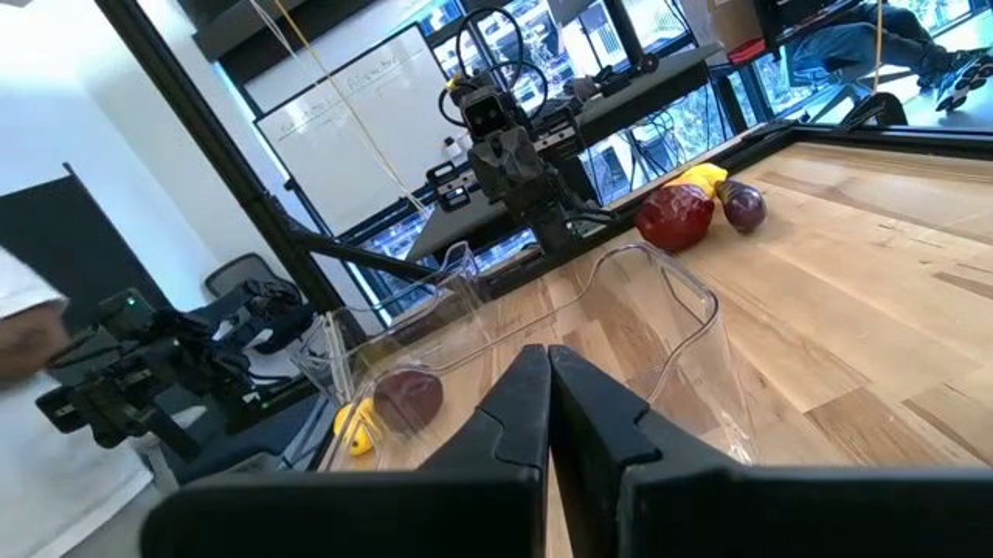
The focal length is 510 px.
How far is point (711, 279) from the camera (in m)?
0.500
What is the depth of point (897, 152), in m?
0.533
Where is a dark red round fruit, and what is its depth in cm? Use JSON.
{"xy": [408, 396], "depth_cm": 52.2}
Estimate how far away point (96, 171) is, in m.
2.880
